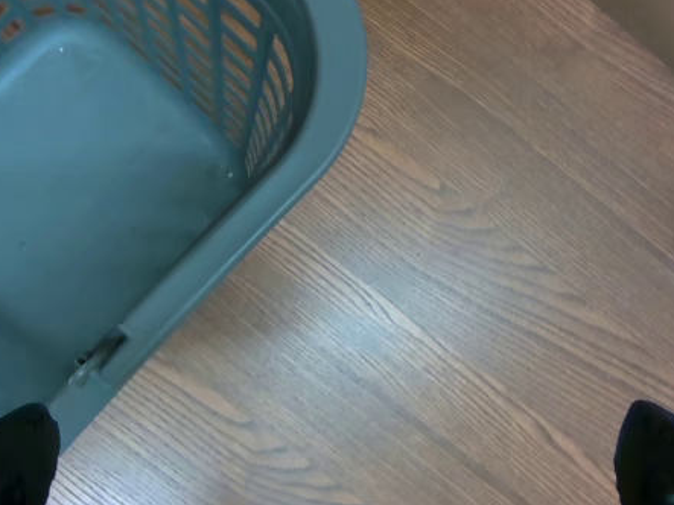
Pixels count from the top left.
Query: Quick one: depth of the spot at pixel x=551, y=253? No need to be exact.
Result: 50 cm
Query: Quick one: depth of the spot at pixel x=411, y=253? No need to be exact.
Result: 47 cm
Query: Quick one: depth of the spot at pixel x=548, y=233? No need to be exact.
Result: 50 cm
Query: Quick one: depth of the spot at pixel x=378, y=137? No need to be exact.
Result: 48 cm
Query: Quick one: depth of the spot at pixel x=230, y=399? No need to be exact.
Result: 44 cm
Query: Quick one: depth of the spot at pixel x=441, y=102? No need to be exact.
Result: 49 cm
